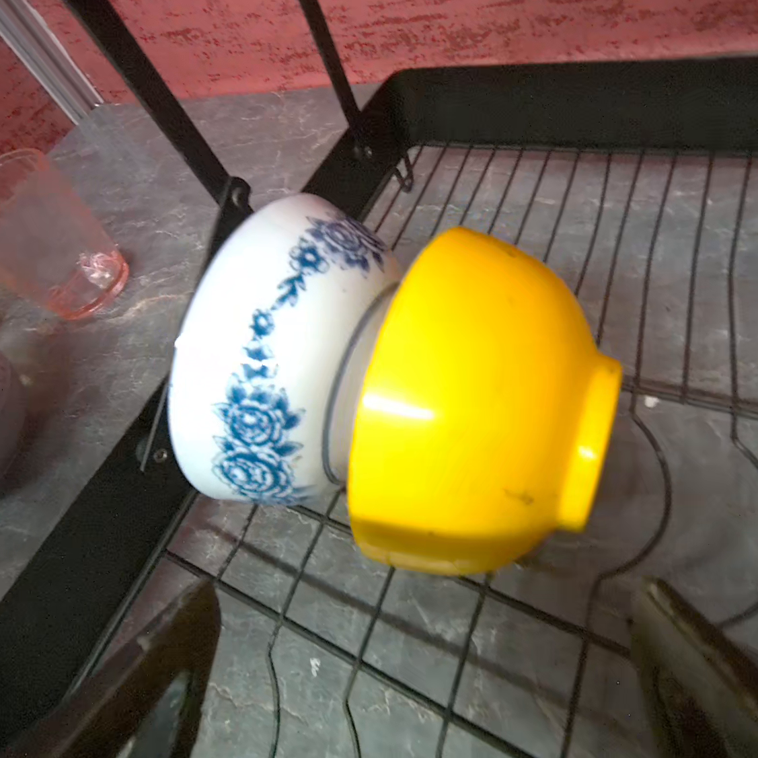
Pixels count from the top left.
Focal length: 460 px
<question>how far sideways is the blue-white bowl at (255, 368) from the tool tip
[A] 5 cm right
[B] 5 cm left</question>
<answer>[B]</answer>
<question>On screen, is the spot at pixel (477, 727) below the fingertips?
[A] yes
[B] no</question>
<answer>[A]</answer>
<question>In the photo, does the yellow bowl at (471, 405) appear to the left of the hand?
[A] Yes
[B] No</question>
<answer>[B]</answer>
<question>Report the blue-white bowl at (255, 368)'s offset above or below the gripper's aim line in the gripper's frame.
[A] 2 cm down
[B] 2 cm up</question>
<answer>[B]</answer>
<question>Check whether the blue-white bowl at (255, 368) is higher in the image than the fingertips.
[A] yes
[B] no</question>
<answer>[A]</answer>
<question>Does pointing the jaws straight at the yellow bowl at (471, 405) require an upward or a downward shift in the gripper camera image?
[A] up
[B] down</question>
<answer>[A]</answer>
